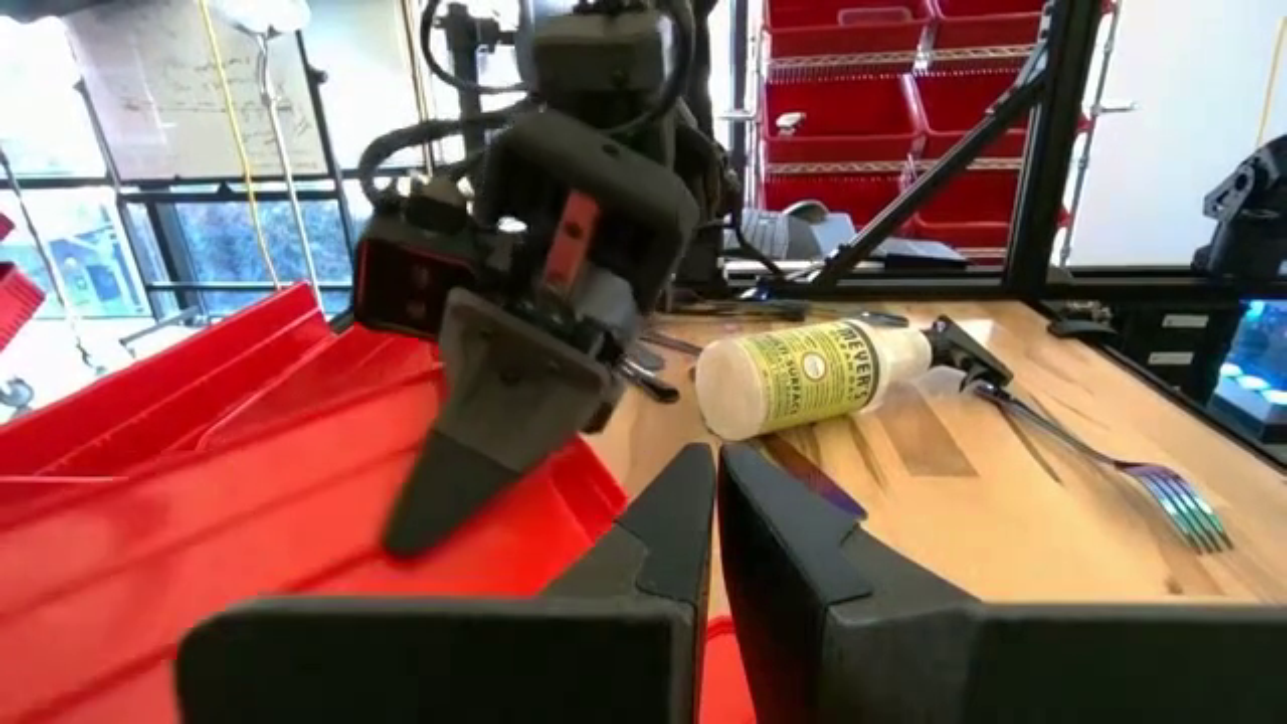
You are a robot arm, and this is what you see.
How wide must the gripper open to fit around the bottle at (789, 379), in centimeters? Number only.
6.6

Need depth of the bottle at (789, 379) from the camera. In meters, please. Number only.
0.440

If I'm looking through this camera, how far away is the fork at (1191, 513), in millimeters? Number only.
360

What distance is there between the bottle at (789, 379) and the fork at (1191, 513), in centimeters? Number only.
23.5

